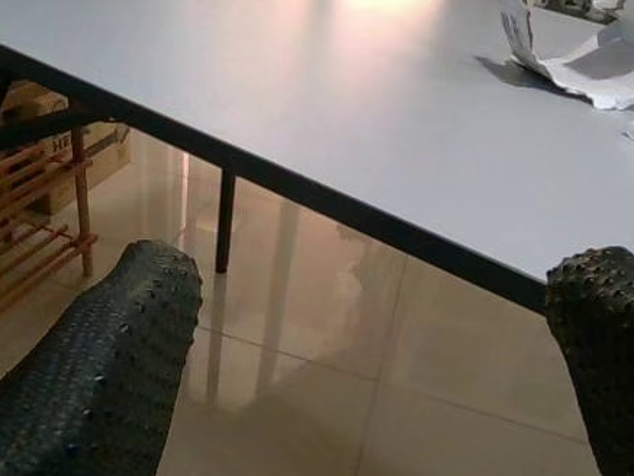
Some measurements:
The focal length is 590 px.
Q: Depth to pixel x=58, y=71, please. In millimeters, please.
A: 348 mm
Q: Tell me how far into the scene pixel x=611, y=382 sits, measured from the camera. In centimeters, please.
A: 8.0 cm
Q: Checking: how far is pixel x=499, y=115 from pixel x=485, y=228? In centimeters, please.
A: 16.2 cm
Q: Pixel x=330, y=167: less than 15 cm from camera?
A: no
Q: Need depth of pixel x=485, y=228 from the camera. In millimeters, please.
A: 264 mm
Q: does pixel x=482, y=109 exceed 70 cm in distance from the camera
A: no
